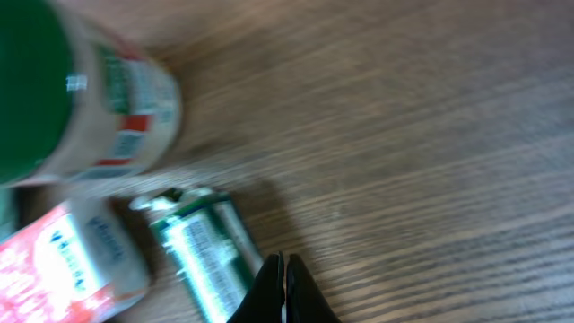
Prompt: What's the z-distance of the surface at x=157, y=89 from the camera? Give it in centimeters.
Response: 12.3cm

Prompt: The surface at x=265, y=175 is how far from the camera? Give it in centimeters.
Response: 13.9cm

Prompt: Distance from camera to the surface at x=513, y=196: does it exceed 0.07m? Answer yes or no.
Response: yes

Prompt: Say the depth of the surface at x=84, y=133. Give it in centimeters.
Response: 9.4cm

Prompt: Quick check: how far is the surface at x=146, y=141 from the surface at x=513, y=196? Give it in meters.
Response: 0.154m

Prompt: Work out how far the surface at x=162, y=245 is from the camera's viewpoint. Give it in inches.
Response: 5.9in

